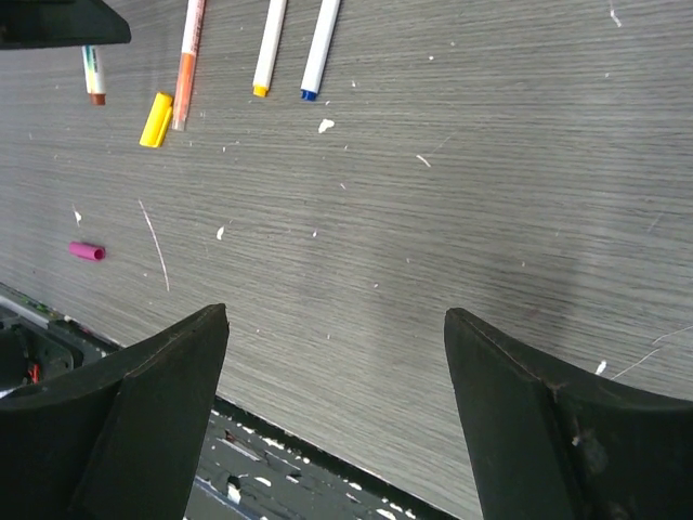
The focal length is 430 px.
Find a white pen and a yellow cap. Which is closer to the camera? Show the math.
White pen: at (314, 73), depth ≈ 23.8 cm
Yellow cap: at (162, 108), depth ≈ 31.0 cm
Compare the depths: 23.8 < 31.0
Answer: white pen
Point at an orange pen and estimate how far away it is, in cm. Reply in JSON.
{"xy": [188, 70], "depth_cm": 29.6}
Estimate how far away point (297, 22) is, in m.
0.25
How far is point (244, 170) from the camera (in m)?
0.28
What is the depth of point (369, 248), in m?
0.23
